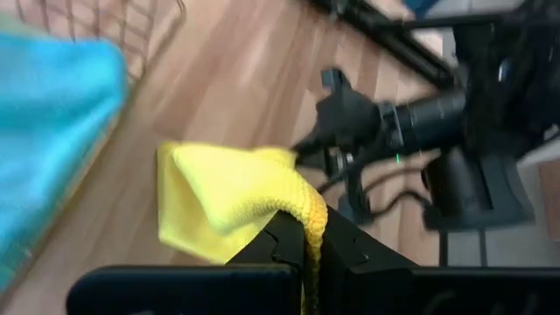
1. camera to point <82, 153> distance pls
0.208 m
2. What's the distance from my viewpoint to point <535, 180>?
2.278 m
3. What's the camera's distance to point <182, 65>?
0.365 m
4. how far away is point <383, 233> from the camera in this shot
0.430 m
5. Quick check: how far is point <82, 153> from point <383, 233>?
0.393 m
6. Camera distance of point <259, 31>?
0.441 m
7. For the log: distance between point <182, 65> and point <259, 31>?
0.144 m
